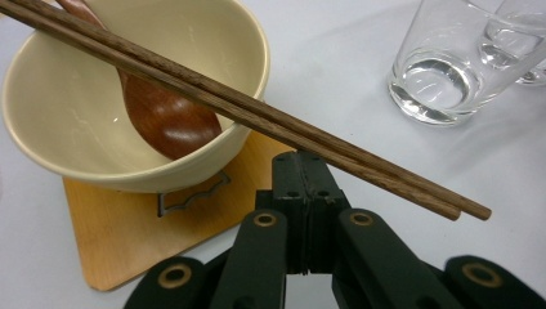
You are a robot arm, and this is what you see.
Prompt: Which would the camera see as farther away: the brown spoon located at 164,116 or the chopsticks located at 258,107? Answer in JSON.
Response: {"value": "brown spoon"}

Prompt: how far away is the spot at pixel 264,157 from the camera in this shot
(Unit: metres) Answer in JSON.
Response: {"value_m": 0.18}

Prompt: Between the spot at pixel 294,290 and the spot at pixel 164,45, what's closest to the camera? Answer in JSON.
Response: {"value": "spot at pixel 294,290"}

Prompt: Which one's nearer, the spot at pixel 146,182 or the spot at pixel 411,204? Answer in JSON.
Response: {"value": "spot at pixel 146,182"}

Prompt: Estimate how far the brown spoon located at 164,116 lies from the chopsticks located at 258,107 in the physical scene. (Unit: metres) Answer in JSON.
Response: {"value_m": 0.08}

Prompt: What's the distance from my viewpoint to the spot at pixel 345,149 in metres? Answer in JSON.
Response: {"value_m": 0.10}

